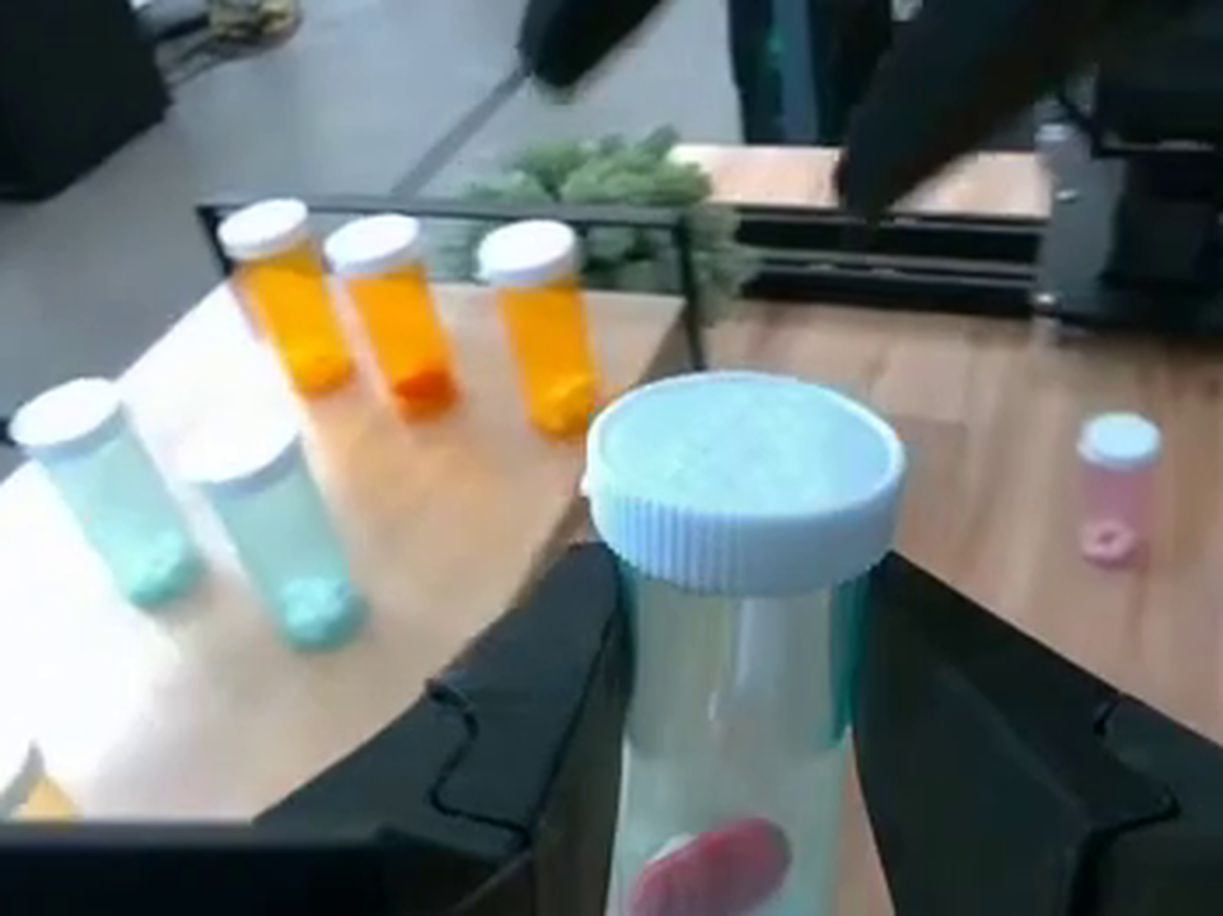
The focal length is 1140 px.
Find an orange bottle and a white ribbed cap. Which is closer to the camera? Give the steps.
Orange bottle: pixel (375, 253), depth ~ 33.0 cm
White ribbed cap: pixel (749, 466), depth ~ 9.7 cm
Depths: 9.7 < 33.0
Closer to the camera: white ribbed cap
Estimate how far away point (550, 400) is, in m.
0.340
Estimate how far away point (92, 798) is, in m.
0.265
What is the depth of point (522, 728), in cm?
6.9
